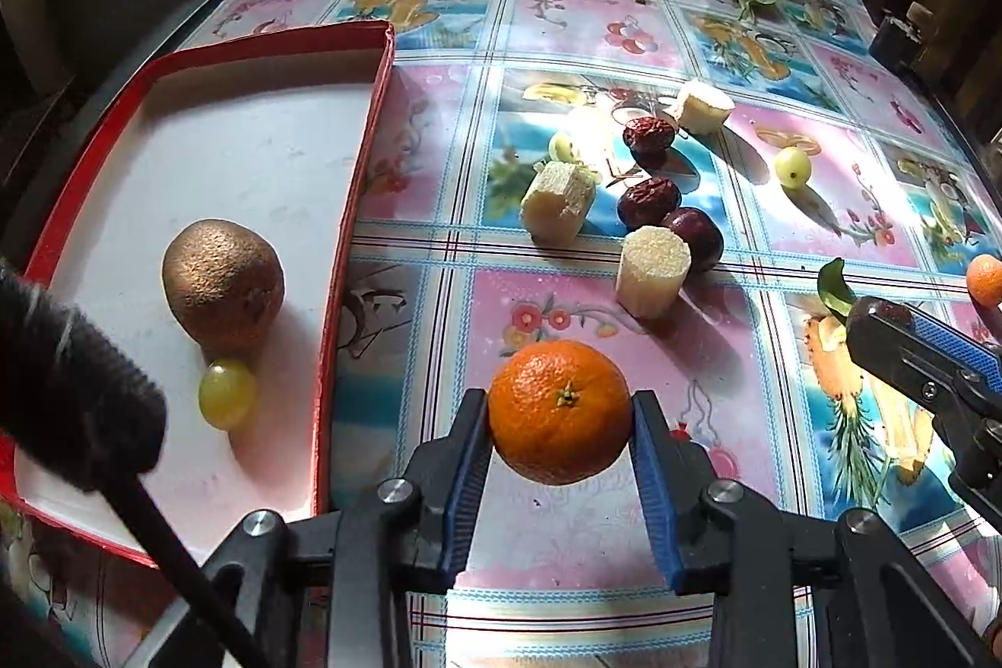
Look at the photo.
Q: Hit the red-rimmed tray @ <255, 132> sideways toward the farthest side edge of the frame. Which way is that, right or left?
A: Right.
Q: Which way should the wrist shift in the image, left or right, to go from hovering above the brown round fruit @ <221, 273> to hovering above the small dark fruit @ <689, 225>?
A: Right.
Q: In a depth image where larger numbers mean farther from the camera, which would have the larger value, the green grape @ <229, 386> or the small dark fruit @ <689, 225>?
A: The small dark fruit.
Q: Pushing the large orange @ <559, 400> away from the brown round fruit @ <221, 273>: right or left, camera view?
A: Right.
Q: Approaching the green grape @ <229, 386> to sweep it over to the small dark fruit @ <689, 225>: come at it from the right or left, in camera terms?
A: Left.
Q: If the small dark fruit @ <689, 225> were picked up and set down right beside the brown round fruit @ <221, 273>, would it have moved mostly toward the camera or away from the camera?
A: Toward the camera.
